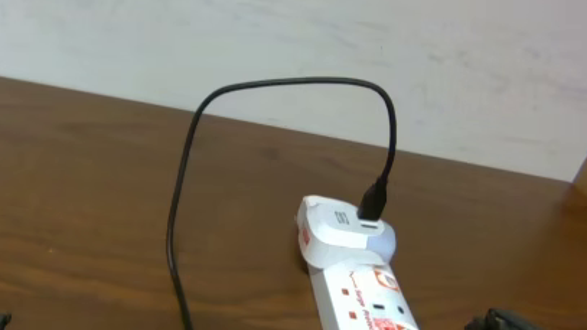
The estimated depth of pixel (280, 250) from the camera is 40.5cm.
The range from the camera to pixel (491, 306) is 42.4cm.
The distance between the lens and pixel (211, 36) is 56.0cm.
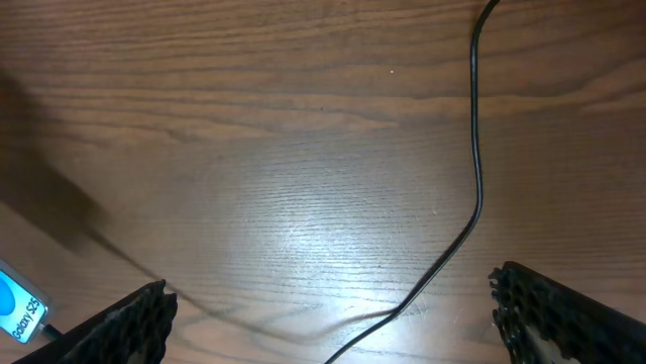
The estimated depth of pixel (421, 156) from the camera is 27.9cm.
The range from the camera to pixel (349, 310) is 33.4cm.
The distance between the lens and pixel (98, 42) is 28.7cm.
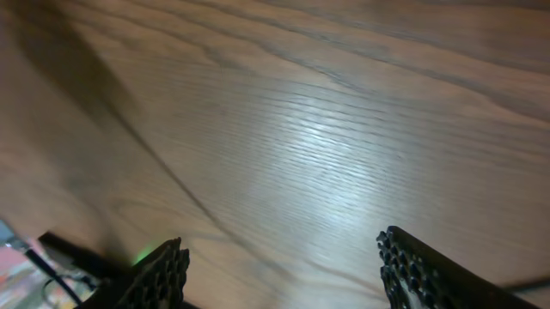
The estimated depth of pixel (513, 98) from the camera is 14.0cm.
The range from the camera to pixel (332, 111) is 18.2cm.
The distance between the lens and pixel (339, 288) is 26.9cm.
